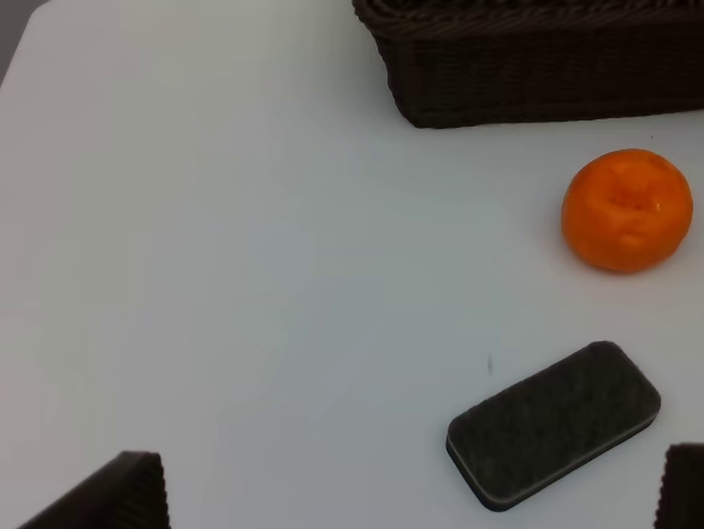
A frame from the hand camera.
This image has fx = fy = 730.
Q1. Say the eraser is blown leftward. Does it drift toward the edge or the middle of the image?
A1. The middle

Q2. Relative to the eraser, does the gripper go away from or toward it when sliding slightly left in the camera's view?
A2. Away from

Q3. Which way should I slide the crop box to centre the orange located at (x=627, y=210), right or left?
A3. Right

